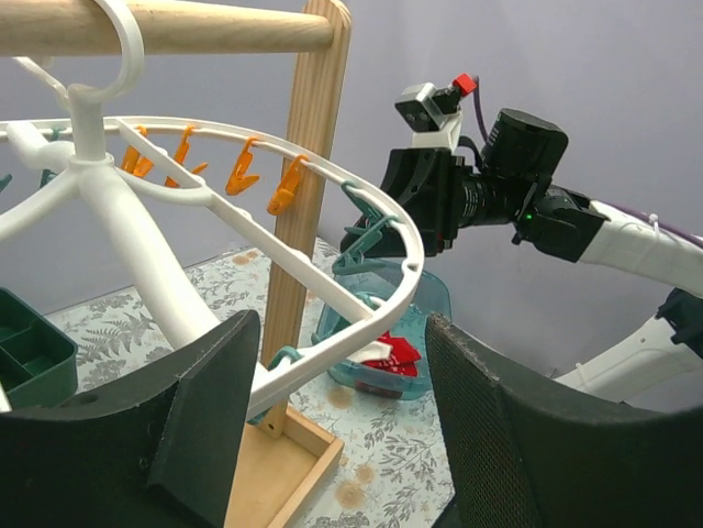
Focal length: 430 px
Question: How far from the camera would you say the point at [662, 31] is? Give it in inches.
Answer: 25.1 in

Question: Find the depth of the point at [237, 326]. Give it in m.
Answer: 0.126 m

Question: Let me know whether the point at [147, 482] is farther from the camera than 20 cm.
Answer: No

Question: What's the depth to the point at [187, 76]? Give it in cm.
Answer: 78.8 cm

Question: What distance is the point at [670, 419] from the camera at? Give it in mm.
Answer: 40 mm

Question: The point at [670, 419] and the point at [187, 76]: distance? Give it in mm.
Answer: 891 mm

